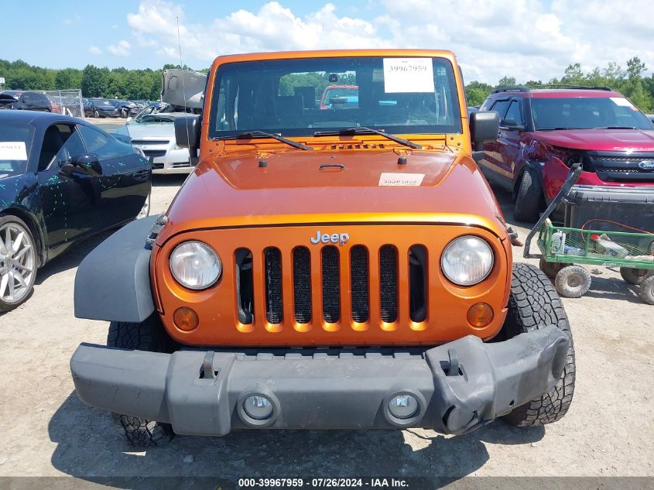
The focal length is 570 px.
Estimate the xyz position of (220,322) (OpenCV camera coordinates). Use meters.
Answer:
(-0.44, 0.32, 2.37)

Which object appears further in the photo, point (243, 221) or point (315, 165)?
point (315, 165)

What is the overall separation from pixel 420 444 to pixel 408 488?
0.35 metres

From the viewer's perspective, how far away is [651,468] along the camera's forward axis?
109 inches

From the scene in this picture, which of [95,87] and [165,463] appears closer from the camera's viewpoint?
[165,463]

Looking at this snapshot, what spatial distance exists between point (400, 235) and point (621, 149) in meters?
5.20

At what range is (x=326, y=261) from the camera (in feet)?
7.80

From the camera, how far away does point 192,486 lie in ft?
8.83

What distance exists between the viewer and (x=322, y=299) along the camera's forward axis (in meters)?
2.36

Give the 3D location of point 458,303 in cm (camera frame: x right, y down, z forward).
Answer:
(54, 24, 234)

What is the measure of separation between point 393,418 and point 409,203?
0.86 m

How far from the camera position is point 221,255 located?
2303 mm

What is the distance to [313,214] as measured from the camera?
90.6 inches

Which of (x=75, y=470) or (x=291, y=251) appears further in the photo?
(x=75, y=470)

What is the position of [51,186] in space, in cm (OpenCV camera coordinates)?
(-253, -54, 525)

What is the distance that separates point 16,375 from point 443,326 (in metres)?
2.89

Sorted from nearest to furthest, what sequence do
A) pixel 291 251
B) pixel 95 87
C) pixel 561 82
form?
1. pixel 291 251
2. pixel 561 82
3. pixel 95 87

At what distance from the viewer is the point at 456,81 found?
12.0 feet

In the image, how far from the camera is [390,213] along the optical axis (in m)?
2.30

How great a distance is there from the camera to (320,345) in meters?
2.46

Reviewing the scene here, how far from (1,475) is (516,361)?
8.08 ft

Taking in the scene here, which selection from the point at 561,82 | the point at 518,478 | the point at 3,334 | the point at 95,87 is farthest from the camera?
the point at 95,87

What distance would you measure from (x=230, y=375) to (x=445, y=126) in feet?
7.00
